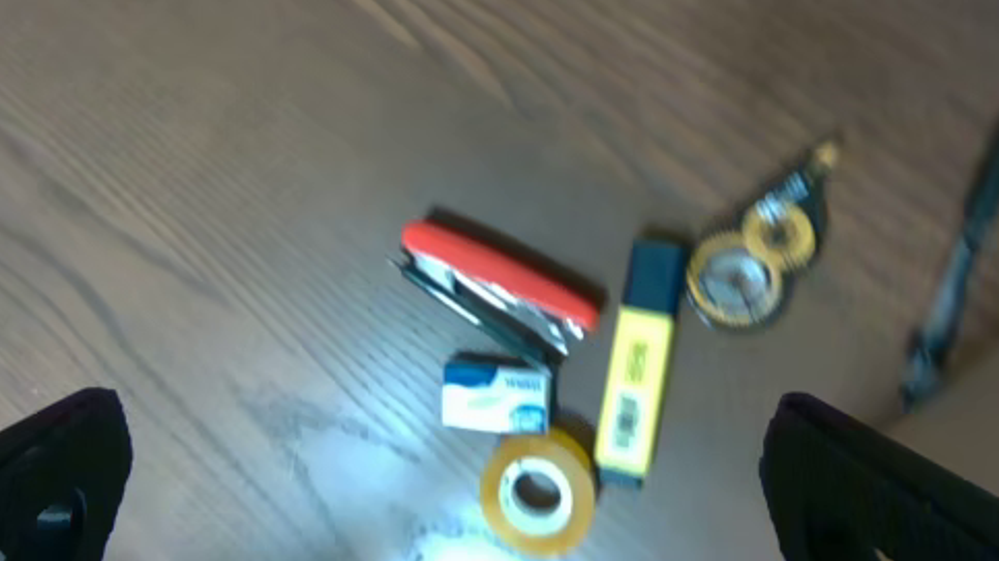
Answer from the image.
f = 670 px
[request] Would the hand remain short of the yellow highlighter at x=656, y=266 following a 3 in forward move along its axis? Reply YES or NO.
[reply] YES
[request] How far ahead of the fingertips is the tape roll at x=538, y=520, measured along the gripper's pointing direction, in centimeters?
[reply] 14.7 cm
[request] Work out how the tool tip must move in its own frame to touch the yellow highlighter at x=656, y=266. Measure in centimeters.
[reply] right: 10.1 cm, down: 9.6 cm, forward: 19.4 cm
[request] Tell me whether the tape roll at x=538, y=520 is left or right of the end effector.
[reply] right
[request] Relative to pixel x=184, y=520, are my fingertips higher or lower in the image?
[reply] higher
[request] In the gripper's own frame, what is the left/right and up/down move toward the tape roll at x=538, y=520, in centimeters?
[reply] right: 4.8 cm, down: 20.9 cm
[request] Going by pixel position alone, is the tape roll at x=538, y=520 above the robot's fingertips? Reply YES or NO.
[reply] NO
